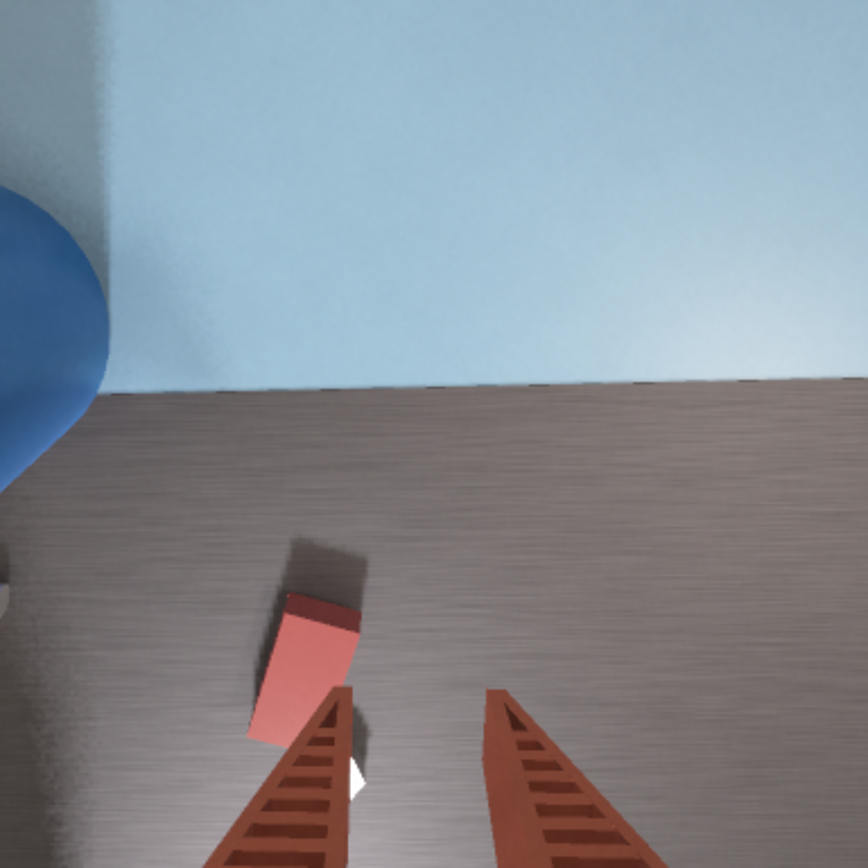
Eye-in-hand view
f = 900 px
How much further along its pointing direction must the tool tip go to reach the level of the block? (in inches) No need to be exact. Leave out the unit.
4
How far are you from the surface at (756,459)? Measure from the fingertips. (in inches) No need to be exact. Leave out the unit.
7
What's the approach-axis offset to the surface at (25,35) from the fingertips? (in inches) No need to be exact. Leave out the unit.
5
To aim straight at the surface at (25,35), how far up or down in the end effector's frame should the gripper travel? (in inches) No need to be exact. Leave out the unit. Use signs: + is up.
5
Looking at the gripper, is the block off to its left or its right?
left
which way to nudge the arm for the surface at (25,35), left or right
left
